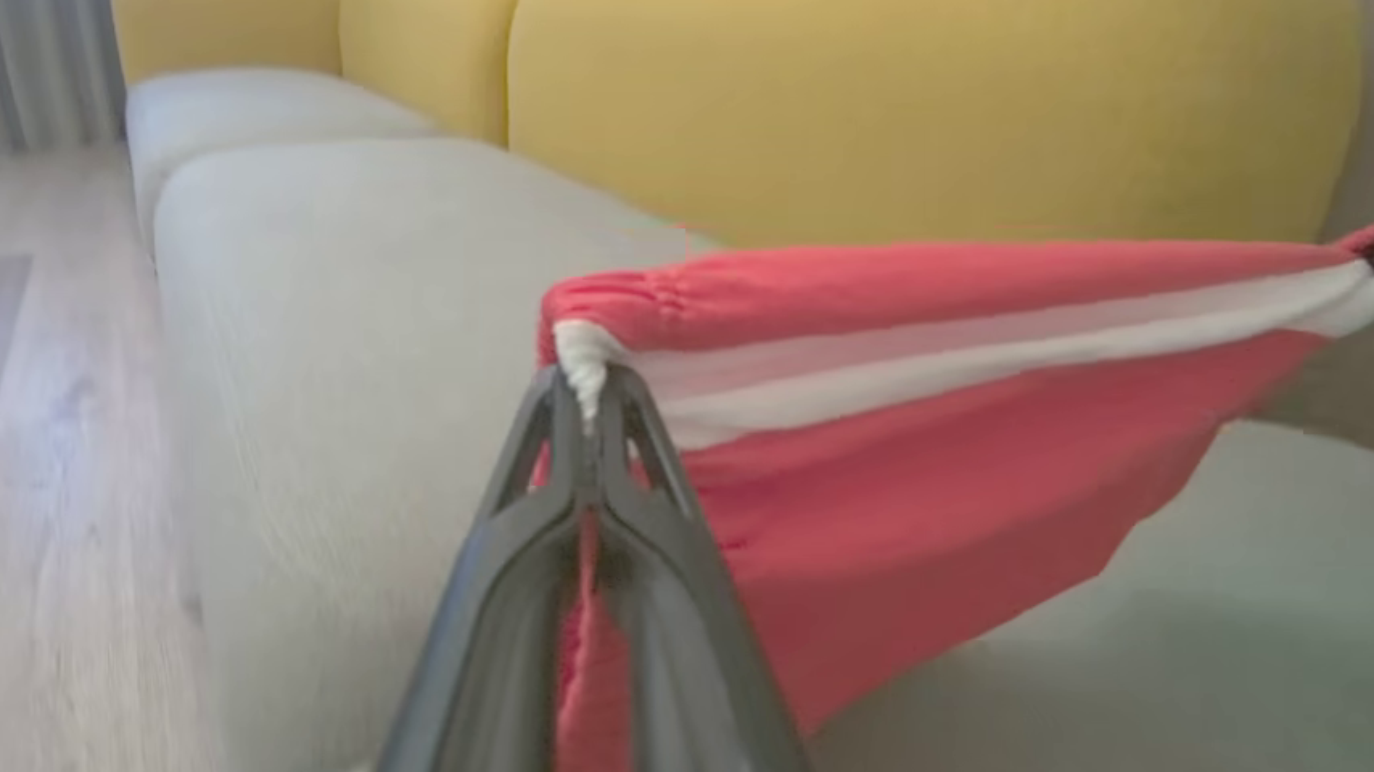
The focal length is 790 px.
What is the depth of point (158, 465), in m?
1.03
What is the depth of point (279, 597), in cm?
40.6
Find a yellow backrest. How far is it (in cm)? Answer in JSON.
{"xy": [1078, 78], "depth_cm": 57.2}
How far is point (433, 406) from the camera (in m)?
0.50
